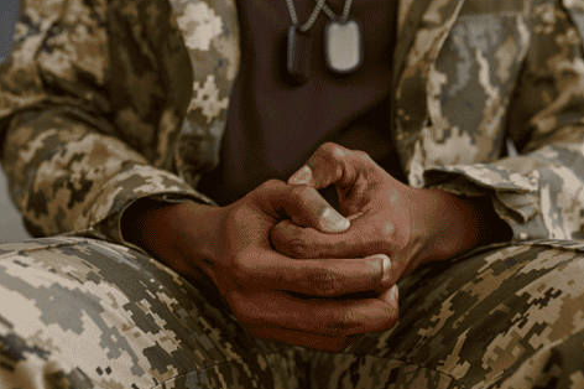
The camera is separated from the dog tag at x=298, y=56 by 66 cm.
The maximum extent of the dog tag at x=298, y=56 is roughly 5 cm.
